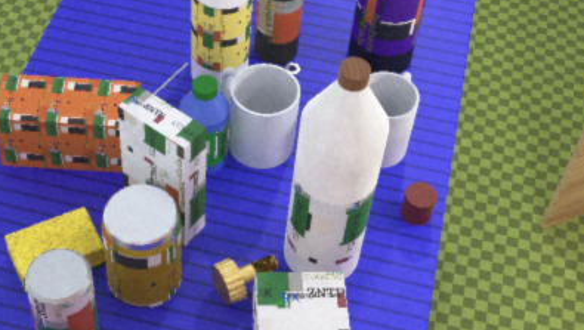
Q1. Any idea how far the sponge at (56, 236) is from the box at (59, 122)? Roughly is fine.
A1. 135 millimeters.

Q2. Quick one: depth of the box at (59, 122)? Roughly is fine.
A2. 1169 millimeters.

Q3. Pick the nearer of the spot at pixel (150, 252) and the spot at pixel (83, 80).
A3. The spot at pixel (150, 252).

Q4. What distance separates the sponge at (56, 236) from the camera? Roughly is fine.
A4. 1133 millimeters.

